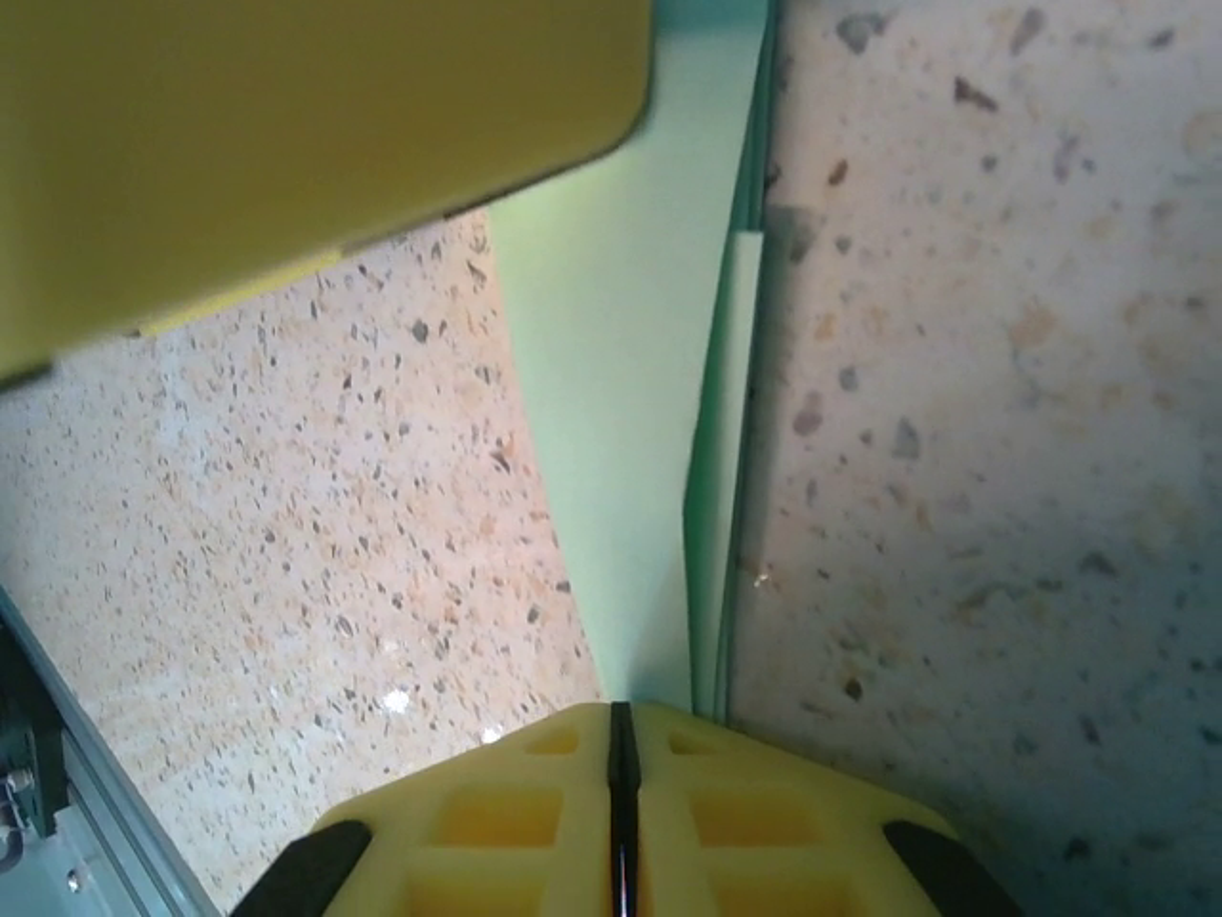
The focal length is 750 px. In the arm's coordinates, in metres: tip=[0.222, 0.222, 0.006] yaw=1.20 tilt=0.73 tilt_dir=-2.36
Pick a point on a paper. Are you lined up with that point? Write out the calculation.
Paper: pixel (611, 419)
Going straight down, the gripper lands at: (640, 733)
Gap right in the picture ≈ -0.003 m
Gap up in the picture ≈ 0.041 m
Picture right, in the arm's axes = (cos(yaw), sin(yaw)) = (cos(1.20), sin(1.20)) = (0.362, 0.932)
Picture up, in the arm's axes = (-sin(yaw), cos(yaw)) = (-0.932, 0.362)
Move = gap right × picture right + gap up × picture up = -0.003 × (0.362, 0.932) + 0.041 × (-0.932, 0.362) = (-0.039, 0.012) m
New position = tip + move = (0.222, 0.222) + (-0.039, 0.012) = (0.183, 0.234) m
Length of the move = √((-0.039)² + 0.012²) = 0.041 m
Lined up (within 0.02 m)? 0.041 ≥ 0.02, so no
